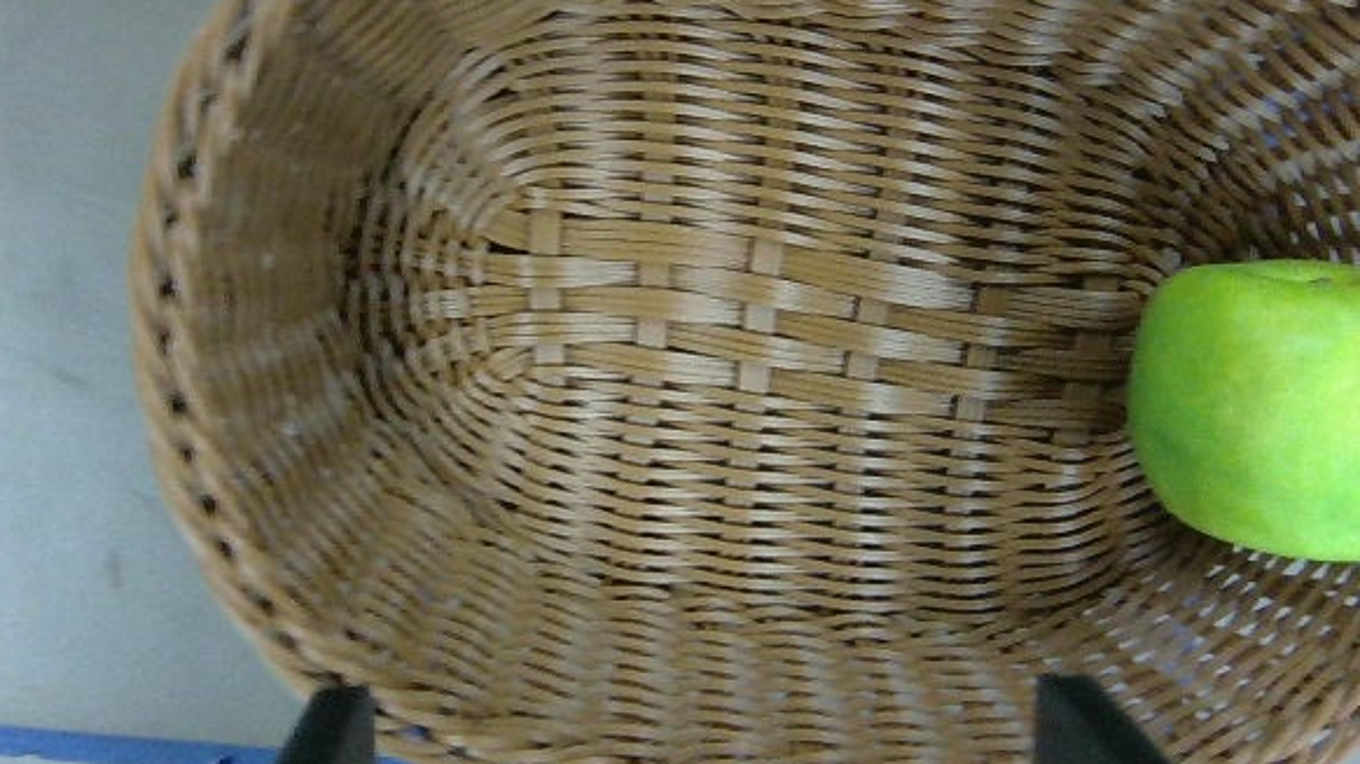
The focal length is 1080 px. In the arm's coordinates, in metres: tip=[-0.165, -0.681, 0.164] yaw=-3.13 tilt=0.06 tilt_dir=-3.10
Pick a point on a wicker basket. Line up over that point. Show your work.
Wicker basket: at (683, 174)
Spot straight below the gripper: (627, 468)
Offset right in the image ≈ 0.017 m
Offset up in the image ≈ 0.084 m
Image right, in the arm's axes = (cos(yaw), sin(yaw)) = (cos(-3.13), sin(-3.13)) = (-1.000, -0.012)
Image up, in the arm's axes = (-sin(yaw), cos(yaw)) = (0.012, -1.000)
Move = offset right × image right + offset up × image up = 0.017 × (-1.000, -0.012) + 0.084 × (0.012, -1.000) = (-0.016, -0.084) m
New position = tip + move = (-0.165, -0.681) + (-0.016, -0.084) = (-0.181, -0.765) m
Distance to move = √((-0.016)² + (-0.084)²) = 0.086 m
Lined up to begin with (within 0.02 m)? 0.086 ≥ 0.02, so no
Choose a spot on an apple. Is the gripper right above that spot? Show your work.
Apple: at (1244, 396)
Spot straight below the gripper: (627, 468)
Offset right in the image ≈ 0.142 m
Offset up in the image ≈ 0.028 m
Image right, in the arm's axes = (cos(yaw), sin(yaw)) = (cos(-3.13), sin(-3.13)) = (-1.000, -0.012)
Image up, in the arm's axes = (-sin(yaw), cos(yaw)) = (0.012, -1.000)
Move = offset right × image right + offset up × image up = 0.142 × (-1.000, -0.012) + 0.028 × (0.012, -1.000) = (-0.142, -0.030) m
New position = tip + move = (-0.165, -0.681) + (-0.142, -0.030) = (-0.307, -0.711) m
Distance to move = √((-0.142)² + (-0.030)²) = 0.145 m
Lined up (within 0.02 m)? 0.145 ≥ 0.02, so no
